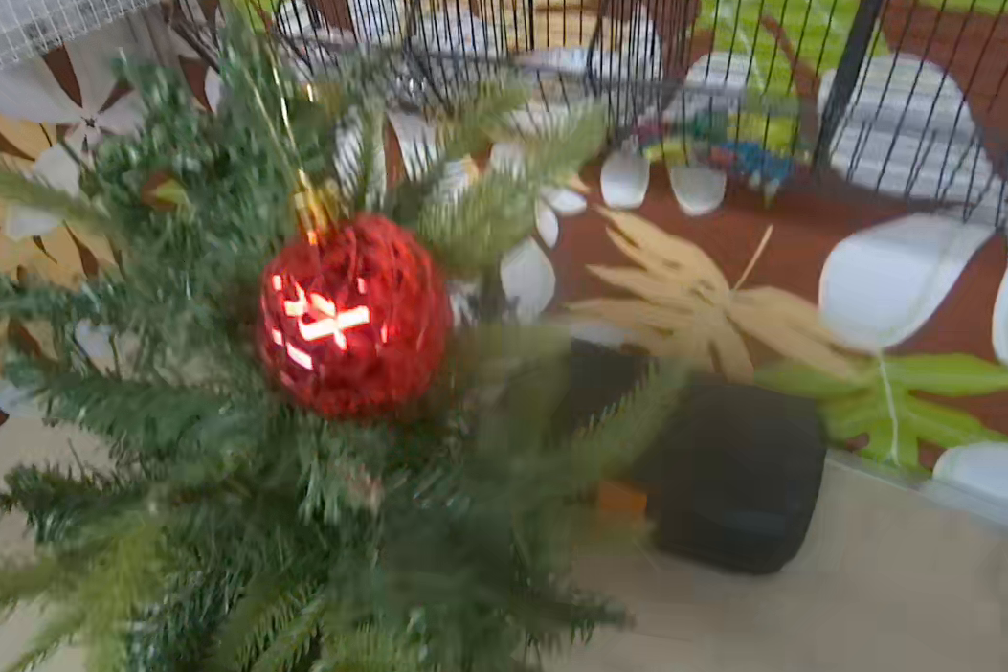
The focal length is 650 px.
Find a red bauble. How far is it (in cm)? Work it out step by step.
Position in the image: (355, 293)
Edges: (262, 353), (445, 290)
Size in the image = sqrt((445 - 262)^2 + (353 - 290)^2) = 194 px
Real size: about 5.3 cm
Distance = focal length * real size / size in the image = 650 * 5.3 / 194 = 17.8 cm
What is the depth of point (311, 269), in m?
0.171
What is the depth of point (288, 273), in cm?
17.3
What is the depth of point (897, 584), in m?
0.470
